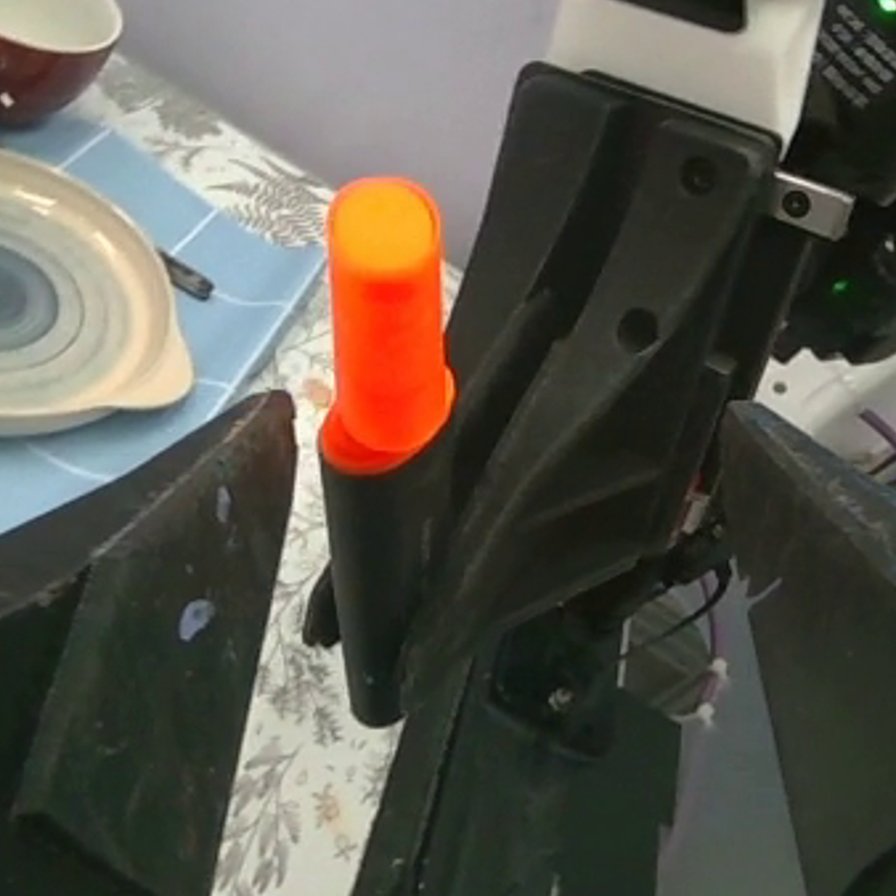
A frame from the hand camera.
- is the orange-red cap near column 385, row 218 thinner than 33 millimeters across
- yes
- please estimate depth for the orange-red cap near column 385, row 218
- 14.0 centimeters.
